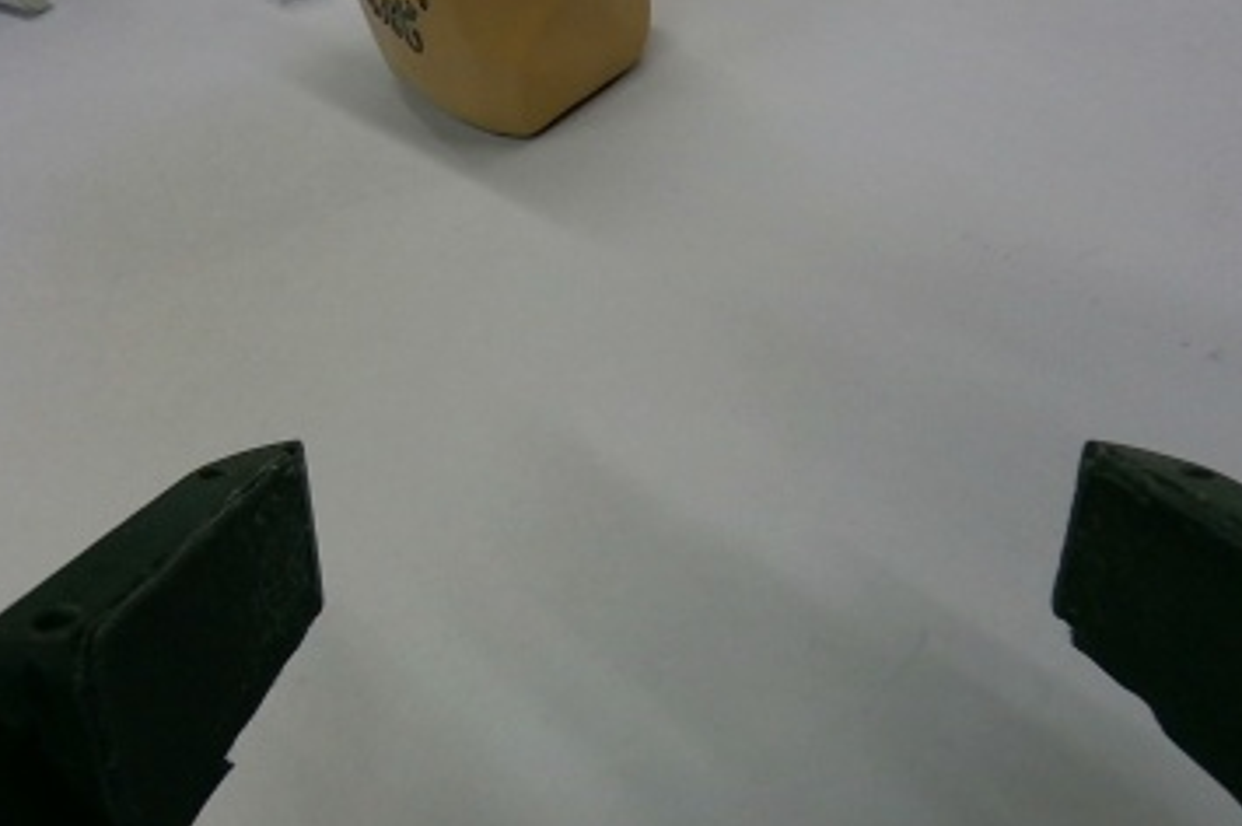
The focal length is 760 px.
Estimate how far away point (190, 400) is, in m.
0.176
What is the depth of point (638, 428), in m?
0.153
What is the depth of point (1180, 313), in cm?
14.9
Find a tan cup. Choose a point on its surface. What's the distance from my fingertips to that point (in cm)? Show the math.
Where the fingertips would meet: at (674, 457), depth ≈ 11.2 cm
Tan cup: at (509, 54), depth ≈ 18.3 cm
Ahead = object depth − fingertip depth = 18.3 − 11.2 = 7.1 cm
Right of the fingertips ≈ -3.4 cm
Down from the fingertips ≈ -9.3 cm
Straight-line distance = √(ahead² + right² + down²) = √(7.1² + (-3.4)² + (-9.3)²) = 12.2 cm
